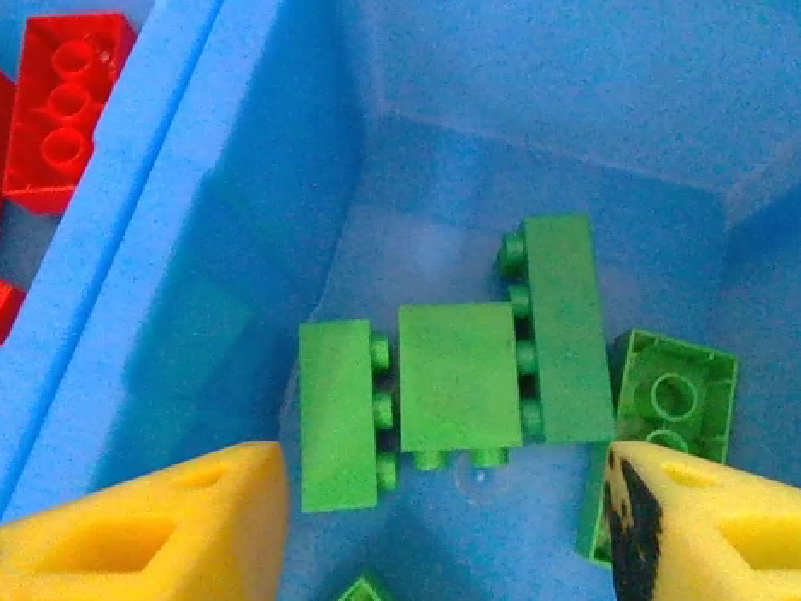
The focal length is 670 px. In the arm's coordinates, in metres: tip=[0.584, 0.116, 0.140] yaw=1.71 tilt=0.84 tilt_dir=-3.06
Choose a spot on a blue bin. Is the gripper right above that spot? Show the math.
Blue bin: at (473, 29)
Spot straight below the gripper: (420, 485)
Gap right in the image ≈ 0.012 m
Gap up in the image ≈ 0.117 m
Image right, in the arm's axes = (cos(yaw), sin(yaw)) = (cos(1.71), sin(1.71)) = (-0.139, 0.990)
Image up, in the arm's axes = (-sin(yaw), cos(yaw)) = (-0.990, -0.139)
Move = gap right * image right + gap up * image up = 0.012 * (-0.139, 0.990) + 0.117 * (-0.990, -0.139) = (-0.117, -0.004) m
Target = tip + move = (0.584, 0.116) + (-0.117, -0.004) = (0.467, 0.112) m
Distance to move = sqrt((-0.117)^2 + (-0.004)^2) = 0.117 m
Lined up (within 0.02 m)? 0.117 >= 0.02, so no
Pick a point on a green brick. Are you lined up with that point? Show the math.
Green brick: at (460, 359)
Spot straight below the gripper: (420, 485)
Gap right in the image ≈ 0.009 m
Gap up in the image ≈ 0.031 m
Image right, in the arm's axes = (cos(yaw), sin(yaw)) = (cos(1.71), sin(1.71)) = (-0.139, 0.990)
Image up, in the arm's axes = (-sin(yaw), cos(yaw)) = (-0.990, -0.139)
Move = gap right * image right + gap up * image up = 0.009 * (-0.139, 0.990) + 0.031 * (-0.990, -0.139) = (-0.032, 0.005) m
Target = tip + move = (0.584, 0.116) + (-0.032, 0.005) = (0.552, 0.121) m
Distance to move = sqrt((-0.032)^2 + 0.005^2) = 0.032 m
Lined up (within 0.02 m)? 0.032 >= 0.02, so no
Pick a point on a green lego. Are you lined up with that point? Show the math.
Green lego: at (547, 260)
Spot straight below the gripper: (420, 485)
Gap right in the image ≈ 0.036 m
Gap up in the image ≈ 0.060 m
Image right, in the arm's axes = (cos(yaw), sin(yaw)) = (cos(1.71), sin(1.71)) = (-0.139, 0.990)
Image up, in the arm's axes = (-sin(yaw), cos(yaw)) = (-0.990, -0.139)
Move = gap right * image right + gap up * image up = 0.036 * (-0.139, 0.990) + 0.060 * (-0.990, -0.139) = (-0.064, 0.027) m
Target = tip + move = (0.584, 0.116) + (-0.064, 0.027) = (0.520, 0.143) m
Distance to move = sqrt((-0.064)^2 + 0.027^2) = 0.069 m
Lined up (within 0.02 m)? 0.069 >= 0.02, so no
